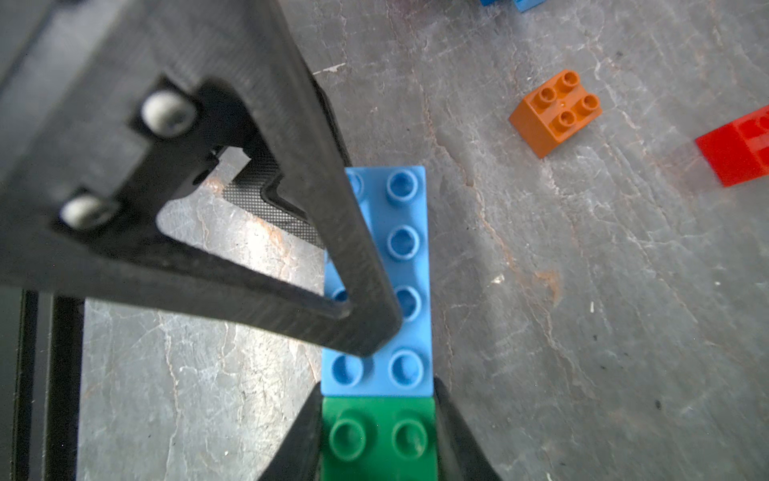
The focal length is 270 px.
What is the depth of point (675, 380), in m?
0.14
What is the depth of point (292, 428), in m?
0.07
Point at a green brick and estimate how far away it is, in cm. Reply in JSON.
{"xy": [377, 431], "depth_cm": 7.3}
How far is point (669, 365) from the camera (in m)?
0.14
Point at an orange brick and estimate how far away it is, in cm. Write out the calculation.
Position in the image: (559, 107)
Edges: (538, 88), (573, 134)
Apparent size = sqrt((573 - 538)^2 + (134 - 88)^2) = 58 px
Actual size: about 3.1 cm
Depth = focal length * actual size / apparent size = 270 * 3.1 / 58 = 14.4 cm
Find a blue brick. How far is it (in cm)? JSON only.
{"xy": [396, 373], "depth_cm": 7.4}
